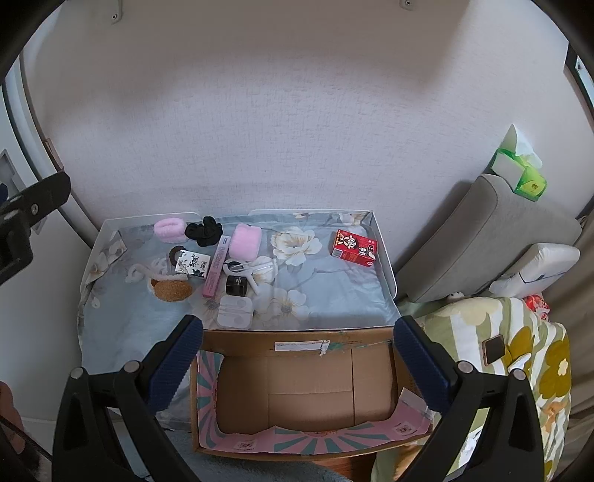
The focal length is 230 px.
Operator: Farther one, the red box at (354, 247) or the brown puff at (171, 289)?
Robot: The red box
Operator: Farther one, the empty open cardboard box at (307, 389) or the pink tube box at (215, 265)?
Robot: The pink tube box
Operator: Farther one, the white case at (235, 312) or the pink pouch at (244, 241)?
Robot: The pink pouch
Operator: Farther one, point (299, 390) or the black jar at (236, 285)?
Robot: The black jar at (236, 285)
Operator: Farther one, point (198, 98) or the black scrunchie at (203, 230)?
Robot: The black scrunchie at (203, 230)
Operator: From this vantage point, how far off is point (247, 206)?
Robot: Approximately 43.6cm
